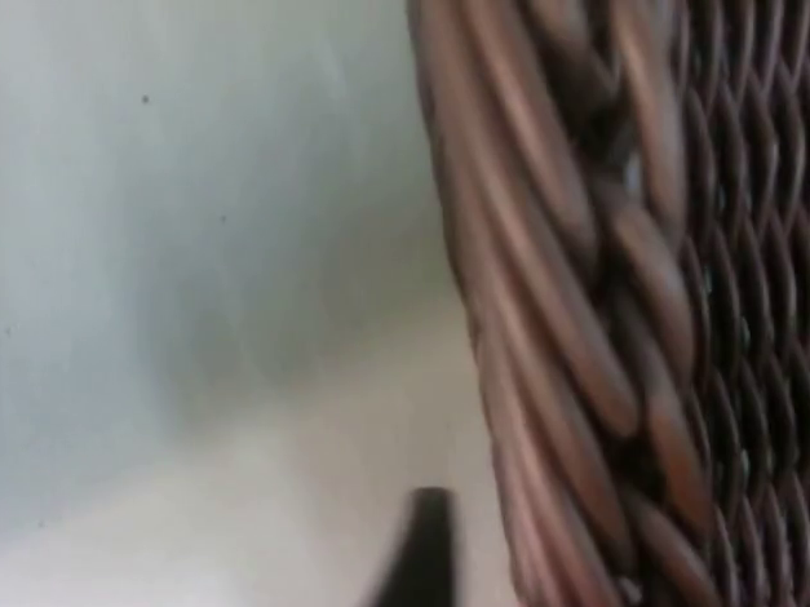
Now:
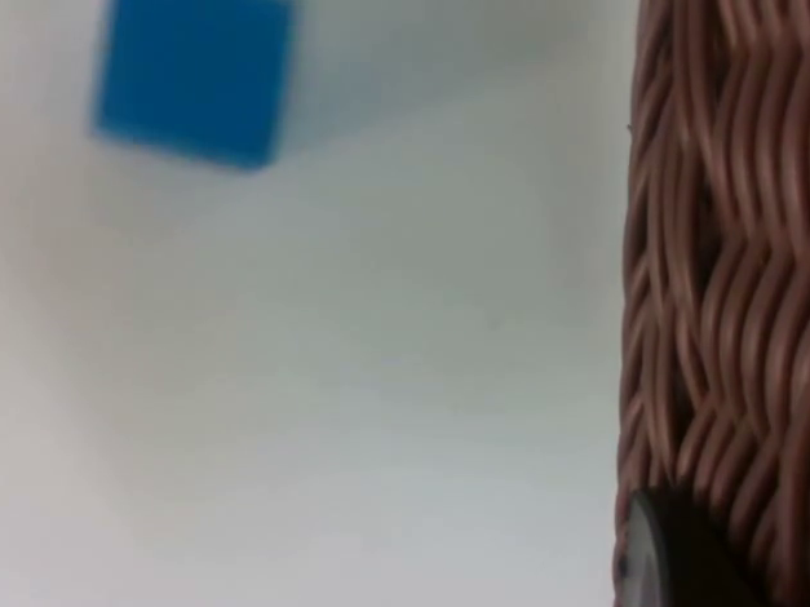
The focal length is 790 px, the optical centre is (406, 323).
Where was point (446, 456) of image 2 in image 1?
out of view
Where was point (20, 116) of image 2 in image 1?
out of view
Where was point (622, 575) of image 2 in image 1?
on the gripper
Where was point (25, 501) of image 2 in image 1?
out of view
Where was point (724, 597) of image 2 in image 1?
on the gripper
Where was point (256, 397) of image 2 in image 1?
out of view
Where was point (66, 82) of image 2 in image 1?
out of view
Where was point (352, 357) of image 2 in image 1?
out of view
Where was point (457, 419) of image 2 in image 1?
out of view
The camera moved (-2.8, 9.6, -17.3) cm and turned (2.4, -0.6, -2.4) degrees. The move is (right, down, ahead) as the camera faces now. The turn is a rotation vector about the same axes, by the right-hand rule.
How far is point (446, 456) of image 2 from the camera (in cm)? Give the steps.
In image 1: out of view, so can't triangulate
Estimated depth ≈ 31.6 cm
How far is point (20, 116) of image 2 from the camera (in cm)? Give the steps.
In image 1: out of view, so can't triangulate
Estimated depth ≈ 25.5 cm
